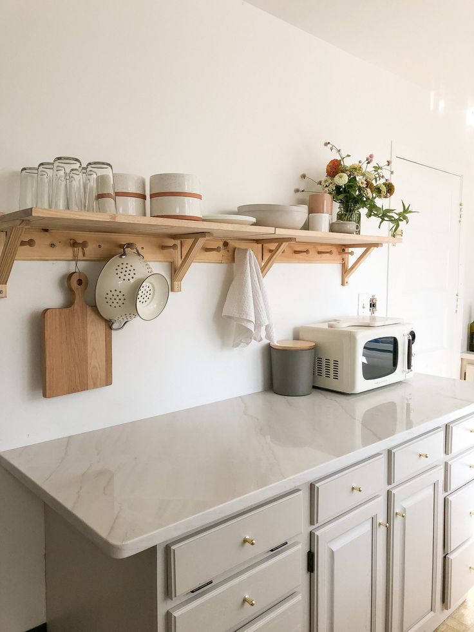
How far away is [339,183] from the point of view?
2176 millimetres

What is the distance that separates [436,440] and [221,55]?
1.61 m

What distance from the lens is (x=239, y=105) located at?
6.49 feet

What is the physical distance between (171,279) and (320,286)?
0.84m

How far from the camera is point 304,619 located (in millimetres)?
1435

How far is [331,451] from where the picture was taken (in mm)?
1474

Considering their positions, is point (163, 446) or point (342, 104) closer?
point (163, 446)

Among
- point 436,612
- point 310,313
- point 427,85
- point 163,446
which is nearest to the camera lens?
point 163,446

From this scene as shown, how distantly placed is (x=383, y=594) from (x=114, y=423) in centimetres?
104

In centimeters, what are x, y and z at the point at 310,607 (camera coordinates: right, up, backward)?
(20, -81, -144)

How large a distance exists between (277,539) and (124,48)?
152 centimetres

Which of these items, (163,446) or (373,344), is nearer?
(163,446)

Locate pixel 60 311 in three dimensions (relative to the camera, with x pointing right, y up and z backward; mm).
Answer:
(-510, 13, -1497)

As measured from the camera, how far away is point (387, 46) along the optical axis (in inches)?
93.1

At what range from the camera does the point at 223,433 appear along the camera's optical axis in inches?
63.9

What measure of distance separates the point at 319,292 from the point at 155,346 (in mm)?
915

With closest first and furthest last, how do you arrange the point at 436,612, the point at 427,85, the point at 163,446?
the point at 163,446 → the point at 436,612 → the point at 427,85

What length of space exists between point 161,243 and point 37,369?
0.57 metres

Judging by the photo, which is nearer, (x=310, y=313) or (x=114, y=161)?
(x=114, y=161)

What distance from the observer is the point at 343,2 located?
199cm

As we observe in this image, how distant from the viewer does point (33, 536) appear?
1.54 metres

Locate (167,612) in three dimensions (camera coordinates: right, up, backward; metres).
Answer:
(-0.15, -0.63, -1.11)

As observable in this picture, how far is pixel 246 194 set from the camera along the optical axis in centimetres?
202
